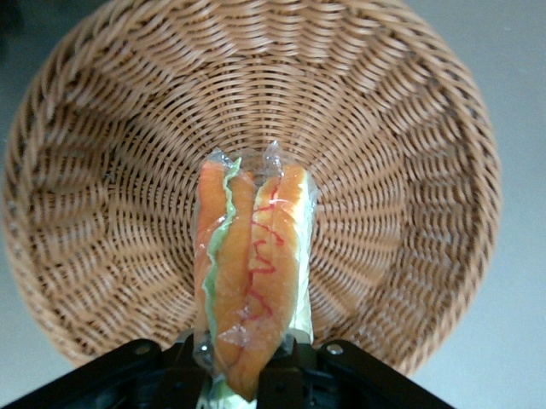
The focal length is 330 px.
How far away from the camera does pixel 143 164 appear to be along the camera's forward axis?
21.6 centimetres

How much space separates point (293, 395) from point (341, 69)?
18.9cm

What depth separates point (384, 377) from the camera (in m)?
0.096

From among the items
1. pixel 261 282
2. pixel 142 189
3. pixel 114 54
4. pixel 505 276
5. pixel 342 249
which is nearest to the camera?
pixel 261 282

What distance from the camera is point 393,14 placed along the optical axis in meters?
0.170

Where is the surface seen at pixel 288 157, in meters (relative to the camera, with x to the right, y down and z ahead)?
(0.009, -0.035, 0.222)

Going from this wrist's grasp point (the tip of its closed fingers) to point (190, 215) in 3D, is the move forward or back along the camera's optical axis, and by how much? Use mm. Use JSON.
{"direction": "forward", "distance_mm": 64}

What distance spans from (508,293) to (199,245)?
300mm

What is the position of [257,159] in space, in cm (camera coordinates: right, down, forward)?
(-1.2, -3.3, 22.2)

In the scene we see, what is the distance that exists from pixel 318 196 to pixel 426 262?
0.304 ft

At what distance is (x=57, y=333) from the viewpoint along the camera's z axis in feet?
0.653

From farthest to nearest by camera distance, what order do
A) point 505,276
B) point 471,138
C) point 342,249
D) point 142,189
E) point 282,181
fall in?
point 505,276 > point 342,249 > point 142,189 > point 471,138 > point 282,181

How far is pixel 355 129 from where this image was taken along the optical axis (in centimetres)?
22.5

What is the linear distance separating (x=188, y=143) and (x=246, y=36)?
74mm

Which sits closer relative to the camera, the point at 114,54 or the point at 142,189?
the point at 114,54

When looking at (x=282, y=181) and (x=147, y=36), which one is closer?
(x=282, y=181)

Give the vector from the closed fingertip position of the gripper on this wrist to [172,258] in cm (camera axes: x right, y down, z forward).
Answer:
(-6.1, -1.7, 7.2)

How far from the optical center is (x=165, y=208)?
0.224 metres

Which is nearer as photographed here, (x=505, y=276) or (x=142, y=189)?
(x=142, y=189)

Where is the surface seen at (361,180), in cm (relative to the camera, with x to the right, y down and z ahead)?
(6.0, -2.0, 23.1)

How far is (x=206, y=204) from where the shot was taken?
140 mm

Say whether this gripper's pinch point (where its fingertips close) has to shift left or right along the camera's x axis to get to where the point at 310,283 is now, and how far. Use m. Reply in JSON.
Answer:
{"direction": "right", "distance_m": 0.038}

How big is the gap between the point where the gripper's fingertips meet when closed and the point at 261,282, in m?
0.053

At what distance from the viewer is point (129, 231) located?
0.228 m

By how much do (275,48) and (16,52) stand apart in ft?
0.525

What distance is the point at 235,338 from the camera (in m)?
0.108

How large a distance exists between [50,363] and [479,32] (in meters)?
0.411
